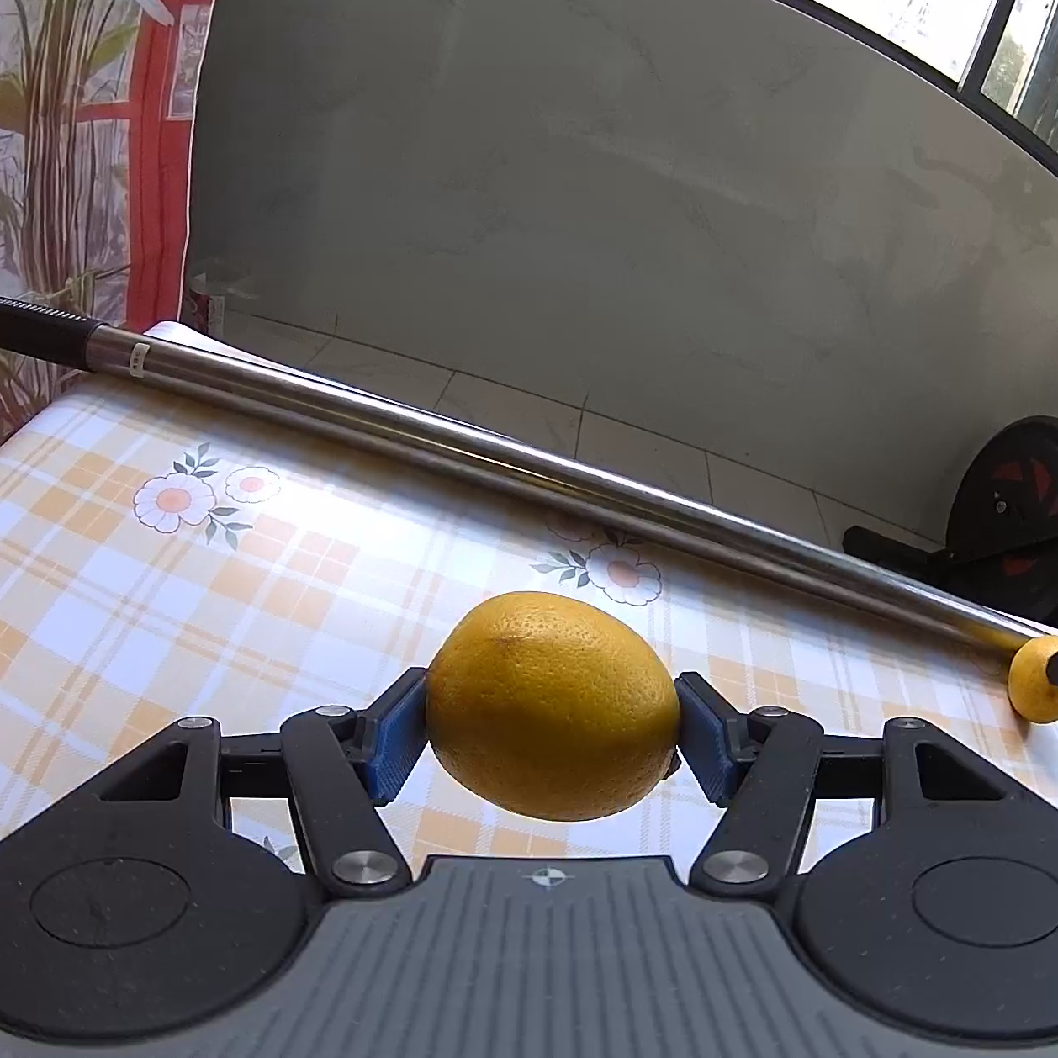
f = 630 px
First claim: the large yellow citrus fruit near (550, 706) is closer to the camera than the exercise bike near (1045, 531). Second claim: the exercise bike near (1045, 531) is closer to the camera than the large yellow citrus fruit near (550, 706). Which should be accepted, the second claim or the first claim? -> the first claim
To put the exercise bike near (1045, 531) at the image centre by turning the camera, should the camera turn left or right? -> right
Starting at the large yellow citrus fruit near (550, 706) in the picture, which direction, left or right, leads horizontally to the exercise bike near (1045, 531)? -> right
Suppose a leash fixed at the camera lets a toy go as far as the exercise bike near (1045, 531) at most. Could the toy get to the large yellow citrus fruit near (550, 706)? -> yes
